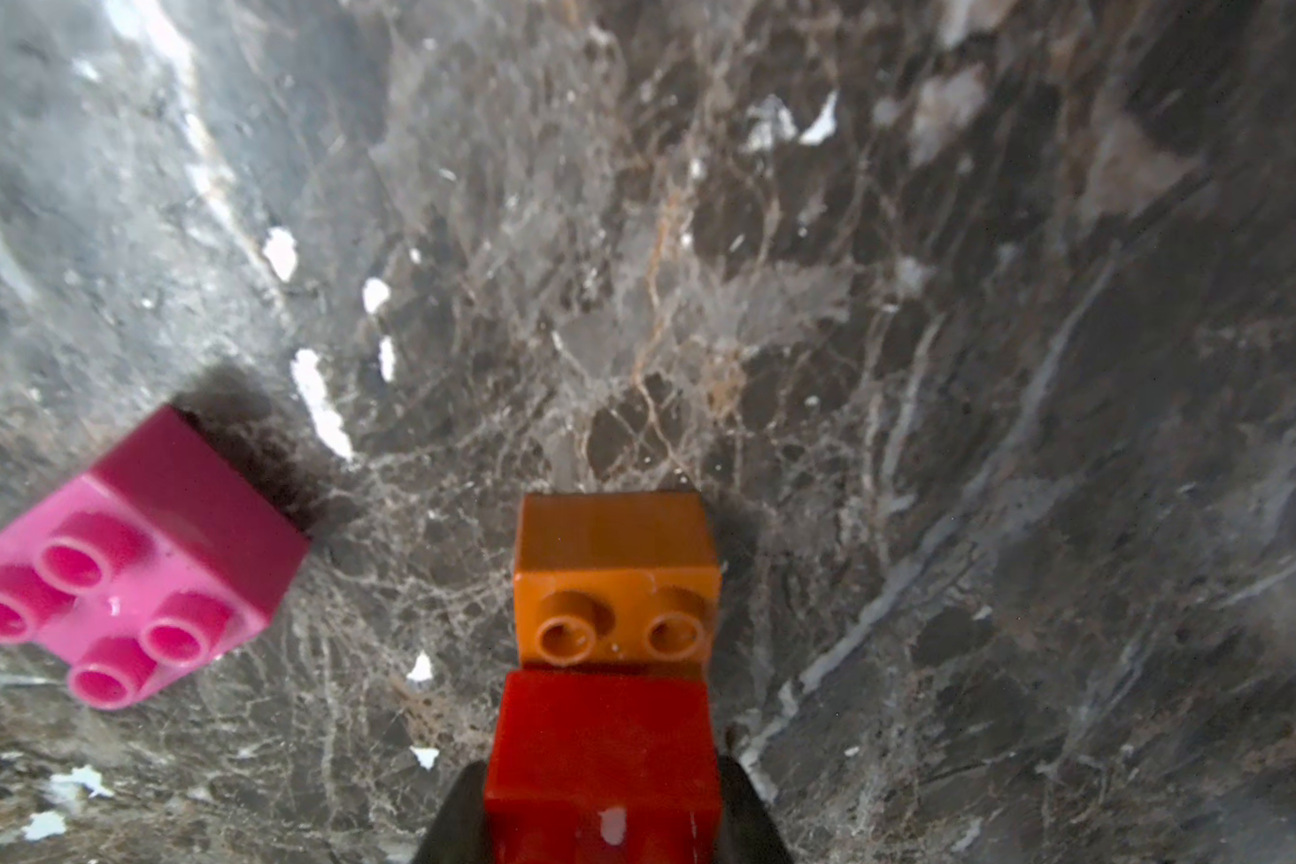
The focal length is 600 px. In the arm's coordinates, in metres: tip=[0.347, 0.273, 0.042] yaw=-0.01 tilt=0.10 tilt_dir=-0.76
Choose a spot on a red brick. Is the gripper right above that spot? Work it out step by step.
Red brick: at (605, 811)
Where the gripper would land: (593, 790)
Error right in the image ≈ 0.001 m
Error up in the image ≈ 0.013 m, ignoring height (the point only appears below the landing spot because of the viewpoint)
Image right, in the arm's axes = (cos(yaw), sin(yaw)) = (cos(-0.01), sin(-0.01)) = (1.000, -0.010)
Image up, in the arm's axes = (-sin(yaw), cos(yaw)) = (0.010, 1.000)
Move = error right × image right + error up × image up = 0.001 × (1.000, -0.010) + 0.013 × (0.010, 1.000) = (0.001, 0.013) m
Target = tip + move = (0.347, 0.273) + (0.001, 0.013) = (0.348, 0.286) m
Length of the move = √(0.001² + 0.013²) = 0.013 m
Lined up (within 0.02 m)? 0.013 < 0.02, so yes
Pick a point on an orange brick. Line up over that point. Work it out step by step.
Orange brick: at (617, 566)
Where the gripper would land: (593, 790)
Error right in the image ≈ 0.005 m
Error up in the image ≈ 0.032 m
Image right, in the arm's axes = (cos(yaw), sin(yaw)) = (cos(-0.01), sin(-0.01)) = (1.000, -0.010)
Image up, in the arm's axes = (-sin(yaw), cos(yaw)) = (0.010, 1.000)
Move = error right × image right + error up × image up = 0.005 × (1.000, -0.010) + 0.032 × (0.010, 1.000) = (0.005, 0.032) m
Target = tip + move = (0.347, 0.273) + (0.005, 0.032) = (0.352, 0.305) m
Length of the move = √(0.005² + 0.032²) = 0.032 m
Lined up already (within 0.02 m)? 0.032 ≥ 0.02, so no
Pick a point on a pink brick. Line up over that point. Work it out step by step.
Pink brick: at (135, 558)
Where the gripper would land: (593, 790)
Error right in the image ≈ -0.064 m
Error up in the image ≈ 0.036 m
Image right, in the arm's axes = (cos(yaw), sin(yaw)) = (cos(-0.01), sin(-0.01)) = (1.000, -0.010)
Image up, in the arm's axes = (-sin(yaw), cos(yaw)) = (0.010, 1.000)
Move = error right × image right + error up × image up = -0.064 × (1.000, -0.010) + 0.036 × (0.010, 1.000) = (-0.064, 0.037) m
Target = tip + move = (0.347, 0.273) + (-0.064, 0.037) = (0.283, 0.310) m
Length of the move = √((-0.064)² + 0.037²) = 0.074 m
Lined up already (within 0.02 m)? 0.074 ≥ 0.02, so no
